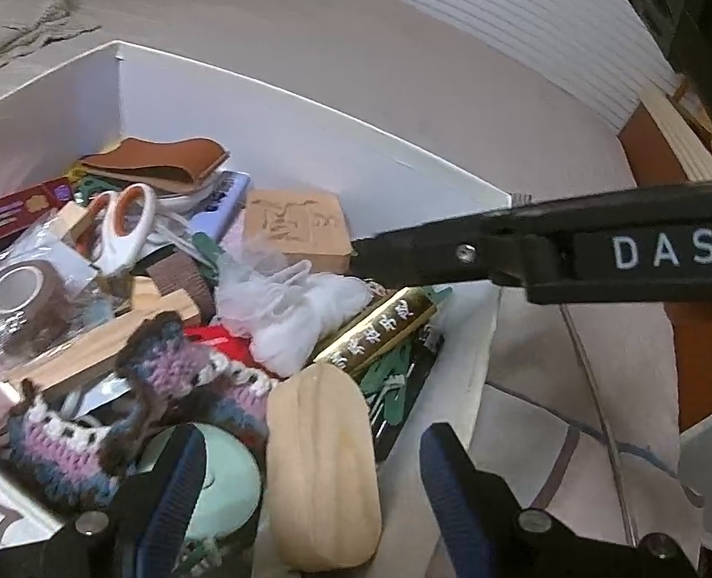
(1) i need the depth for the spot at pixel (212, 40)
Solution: 54.6 cm
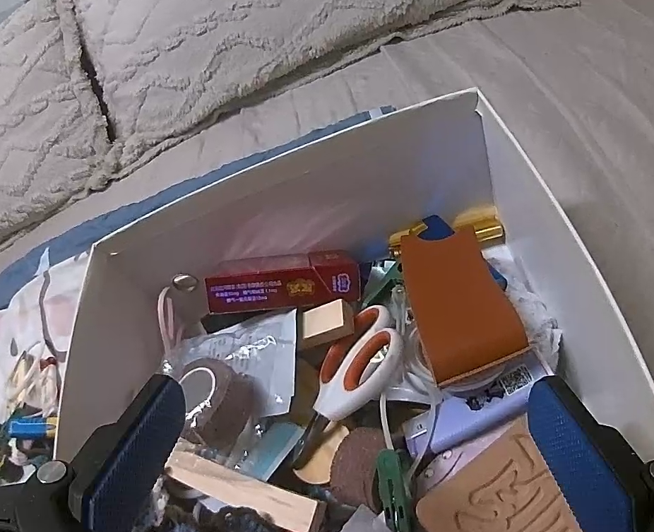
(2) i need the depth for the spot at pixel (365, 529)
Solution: 14.9 cm
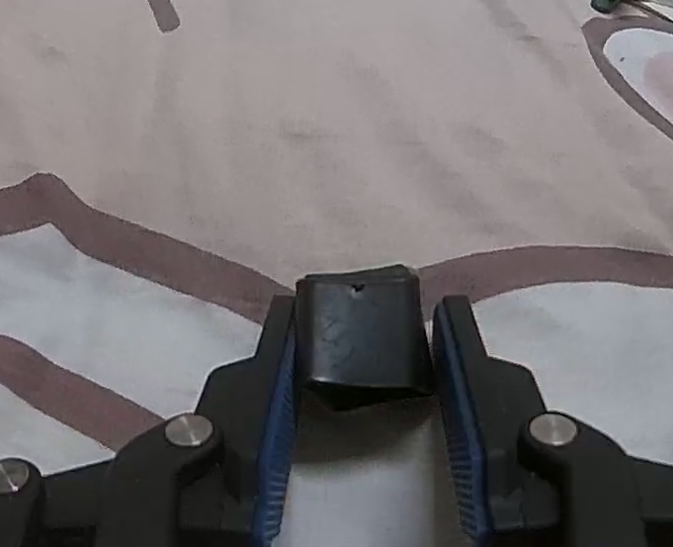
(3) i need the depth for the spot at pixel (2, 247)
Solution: 12.1 cm
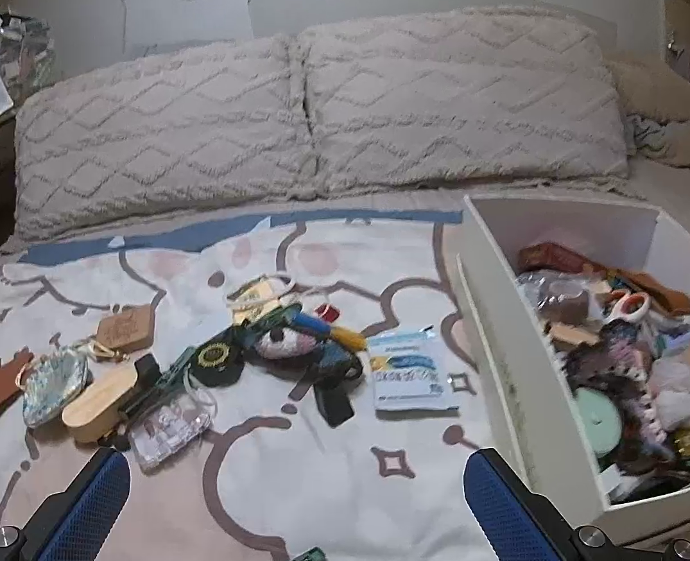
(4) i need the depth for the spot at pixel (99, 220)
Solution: 65.1 cm
